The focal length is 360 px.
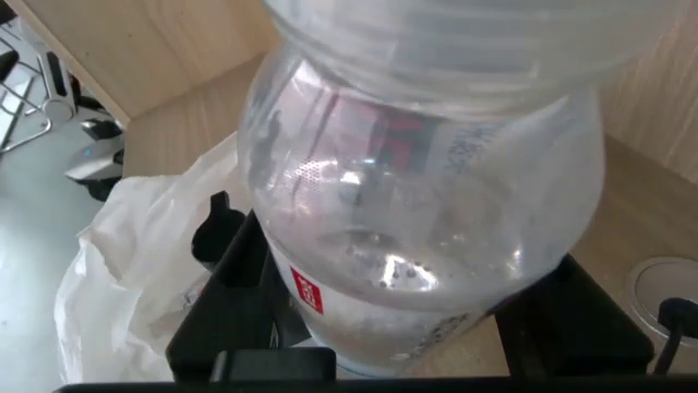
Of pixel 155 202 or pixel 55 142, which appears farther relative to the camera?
pixel 55 142

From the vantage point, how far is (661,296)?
0.225 metres

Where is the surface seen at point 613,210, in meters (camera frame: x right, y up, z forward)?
(0.207, -0.012, 0.271)

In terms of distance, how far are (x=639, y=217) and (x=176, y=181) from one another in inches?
15.00

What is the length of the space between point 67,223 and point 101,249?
169.4 centimetres

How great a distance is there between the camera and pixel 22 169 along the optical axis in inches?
79.16

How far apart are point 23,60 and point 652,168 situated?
3165 millimetres

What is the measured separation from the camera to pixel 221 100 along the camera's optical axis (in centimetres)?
52.4

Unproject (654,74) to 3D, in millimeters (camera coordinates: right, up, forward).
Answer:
(203, 79, 231)

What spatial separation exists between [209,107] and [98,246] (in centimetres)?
29.4

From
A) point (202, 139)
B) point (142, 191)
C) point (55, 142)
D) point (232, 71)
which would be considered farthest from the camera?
point (55, 142)

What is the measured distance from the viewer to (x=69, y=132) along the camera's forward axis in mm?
2172

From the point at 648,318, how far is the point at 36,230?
83.54 inches

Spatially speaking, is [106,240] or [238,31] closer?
[106,240]

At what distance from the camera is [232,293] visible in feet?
0.265

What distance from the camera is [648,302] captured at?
22.4 centimetres

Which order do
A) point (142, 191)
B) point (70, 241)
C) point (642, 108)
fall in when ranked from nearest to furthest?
point (642, 108)
point (142, 191)
point (70, 241)

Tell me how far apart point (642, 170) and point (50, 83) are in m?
1.862

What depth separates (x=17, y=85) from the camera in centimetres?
234.6

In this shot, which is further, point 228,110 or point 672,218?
point 228,110

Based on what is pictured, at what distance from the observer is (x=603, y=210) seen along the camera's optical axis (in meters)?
0.276

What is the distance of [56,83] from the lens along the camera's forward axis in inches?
54.95

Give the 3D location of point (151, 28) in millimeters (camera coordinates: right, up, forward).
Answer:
(-286, 243, 514)
